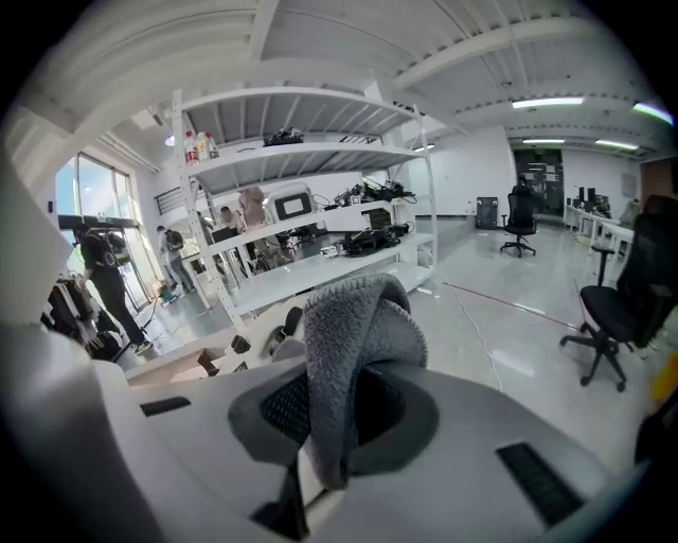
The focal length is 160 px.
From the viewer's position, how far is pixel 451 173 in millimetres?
3569

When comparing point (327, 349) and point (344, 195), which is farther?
point (344, 195)

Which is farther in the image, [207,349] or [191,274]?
[191,274]

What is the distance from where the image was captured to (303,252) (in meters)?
4.17

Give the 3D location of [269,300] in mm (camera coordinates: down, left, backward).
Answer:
(153, 409, -917)

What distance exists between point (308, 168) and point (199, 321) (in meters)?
2.08

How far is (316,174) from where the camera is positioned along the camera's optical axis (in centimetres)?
139.2

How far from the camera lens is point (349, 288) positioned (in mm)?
74

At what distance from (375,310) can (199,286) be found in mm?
2468

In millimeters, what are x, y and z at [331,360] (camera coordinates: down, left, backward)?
(39, 3, -68)

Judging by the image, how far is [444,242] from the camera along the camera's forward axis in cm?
299.6

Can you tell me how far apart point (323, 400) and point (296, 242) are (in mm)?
5103

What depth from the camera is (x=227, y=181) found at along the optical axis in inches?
36.61

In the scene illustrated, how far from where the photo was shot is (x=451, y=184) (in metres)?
3.70

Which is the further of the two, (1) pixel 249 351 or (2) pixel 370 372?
(1) pixel 249 351

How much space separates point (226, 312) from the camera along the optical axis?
5.431 ft

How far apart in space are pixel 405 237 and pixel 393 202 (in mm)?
581
